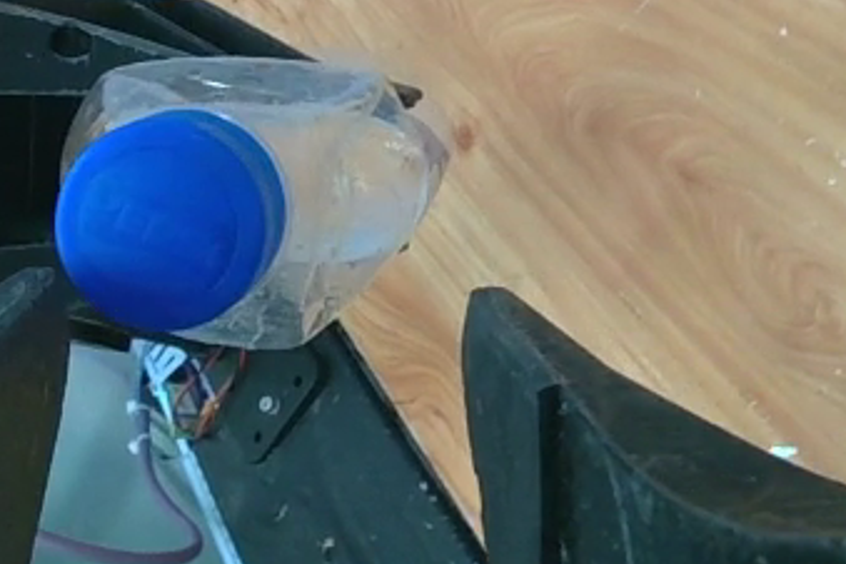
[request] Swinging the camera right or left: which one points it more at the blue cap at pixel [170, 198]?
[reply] left
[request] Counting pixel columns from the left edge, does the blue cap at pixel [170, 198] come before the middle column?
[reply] yes
